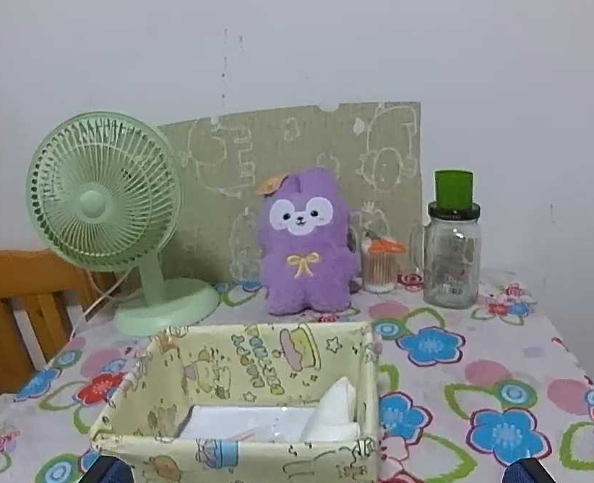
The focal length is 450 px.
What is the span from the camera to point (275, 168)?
0.71 metres

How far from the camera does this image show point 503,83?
62.8 centimetres

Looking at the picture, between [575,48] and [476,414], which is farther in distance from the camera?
[575,48]

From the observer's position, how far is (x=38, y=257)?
2.514 ft

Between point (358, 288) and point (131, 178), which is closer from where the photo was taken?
point (131, 178)

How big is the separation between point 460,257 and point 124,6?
67.3 cm

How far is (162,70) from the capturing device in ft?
2.24

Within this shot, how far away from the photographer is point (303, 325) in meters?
0.38

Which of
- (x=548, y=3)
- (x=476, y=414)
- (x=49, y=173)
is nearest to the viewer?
(x=476, y=414)

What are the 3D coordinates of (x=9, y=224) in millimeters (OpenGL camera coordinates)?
(-593, 65, -786)

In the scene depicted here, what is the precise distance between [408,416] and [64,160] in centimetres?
49.6

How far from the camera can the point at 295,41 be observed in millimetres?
651

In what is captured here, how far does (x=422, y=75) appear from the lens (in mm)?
644

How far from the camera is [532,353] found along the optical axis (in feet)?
1.52

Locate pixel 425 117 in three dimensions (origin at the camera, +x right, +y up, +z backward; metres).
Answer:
(0.196, 0.201, -0.662)

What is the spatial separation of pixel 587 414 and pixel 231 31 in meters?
0.70

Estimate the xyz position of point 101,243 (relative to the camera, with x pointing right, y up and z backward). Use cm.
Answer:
(-24.9, 0.6, -53.2)

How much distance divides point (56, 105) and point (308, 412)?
0.70m

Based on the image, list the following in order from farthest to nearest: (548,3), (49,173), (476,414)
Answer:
(548,3) > (49,173) > (476,414)

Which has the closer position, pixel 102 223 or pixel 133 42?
pixel 102 223

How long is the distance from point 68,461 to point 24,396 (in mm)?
176

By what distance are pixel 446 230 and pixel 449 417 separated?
0.27m

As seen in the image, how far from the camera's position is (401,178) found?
27.35 inches
